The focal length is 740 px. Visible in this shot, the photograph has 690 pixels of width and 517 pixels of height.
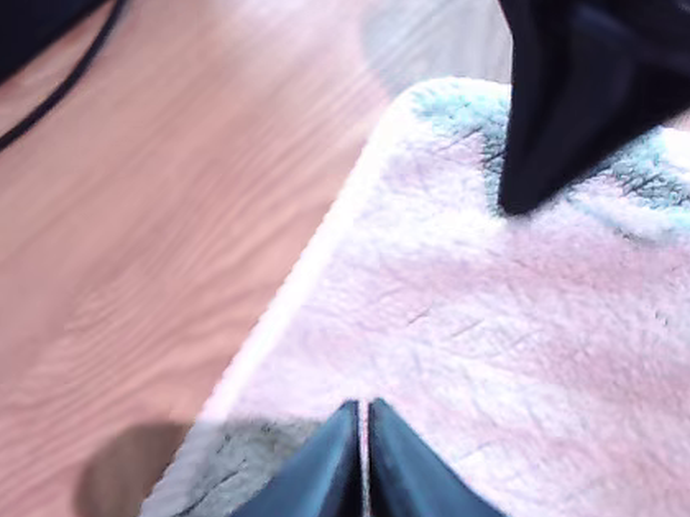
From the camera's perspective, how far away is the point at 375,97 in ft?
1.053

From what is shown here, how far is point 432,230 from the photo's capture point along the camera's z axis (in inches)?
11.08

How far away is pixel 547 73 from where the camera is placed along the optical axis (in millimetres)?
243

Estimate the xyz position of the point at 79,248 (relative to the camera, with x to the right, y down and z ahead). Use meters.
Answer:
(-0.103, -0.004, 0.289)

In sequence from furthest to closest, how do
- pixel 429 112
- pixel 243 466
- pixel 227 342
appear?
pixel 429 112 > pixel 227 342 > pixel 243 466

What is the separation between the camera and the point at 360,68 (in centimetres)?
33.1

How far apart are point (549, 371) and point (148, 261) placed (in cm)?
15.2

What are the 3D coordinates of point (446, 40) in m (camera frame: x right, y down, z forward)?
(0.045, -0.098, 0.336)

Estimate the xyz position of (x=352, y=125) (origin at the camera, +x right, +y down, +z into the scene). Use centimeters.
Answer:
(0.3, -5.6, 31.3)

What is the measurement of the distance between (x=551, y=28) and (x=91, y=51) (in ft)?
0.692

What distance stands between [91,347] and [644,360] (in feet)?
0.627

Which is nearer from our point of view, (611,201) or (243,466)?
(243,466)

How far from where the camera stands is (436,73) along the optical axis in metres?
0.326

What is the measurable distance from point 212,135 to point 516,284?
0.465ft

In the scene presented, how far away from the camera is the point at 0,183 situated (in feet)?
1.012

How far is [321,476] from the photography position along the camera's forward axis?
10.0 centimetres

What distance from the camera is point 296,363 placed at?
0.839 feet

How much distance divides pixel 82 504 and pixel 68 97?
182 mm

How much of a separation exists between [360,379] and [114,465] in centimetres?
8.5

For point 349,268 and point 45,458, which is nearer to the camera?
point 45,458

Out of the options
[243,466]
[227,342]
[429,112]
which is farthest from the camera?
[429,112]

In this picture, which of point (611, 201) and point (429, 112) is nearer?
point (611, 201)

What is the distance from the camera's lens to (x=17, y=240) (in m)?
0.293
